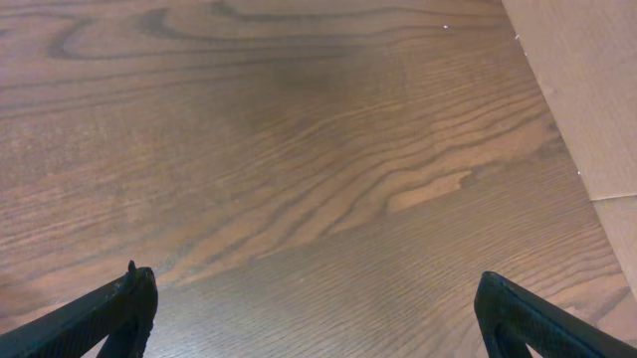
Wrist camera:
**Question:** How far would I have to move to get from the spot at pixel (147, 181) to the spot at pixel (481, 66) in a straight line? (in metres) Just the number.
**Answer:** 0.432

**Question:** is the spot at pixel (420, 220) closer than 0.25 m to the camera
**Answer:** no

**Question:** Which one is farther, camera-wise: the spot at pixel (222, 215) or the spot at pixel (606, 105)?
**Answer:** spot at pixel (606, 105)

**Question:** the spot at pixel (216, 343) vs the spot at pixel (481, 66), which is further away
**Answer:** spot at pixel (481, 66)

**Question:** The spot at pixel (361, 61) or the spot at pixel (147, 181), farther from camera?
**Answer:** spot at pixel (361, 61)

**Question:** Taking depth into account, what's the distance between the spot at pixel (222, 215) and the spot at pixel (606, 105)? (in metres) Just the number.
**Answer:** 0.458

**Question:** What's the distance between the spot at pixel (216, 343) and the spot at pixel (361, 61)? (in metres) Just the number.
**Answer:** 0.344

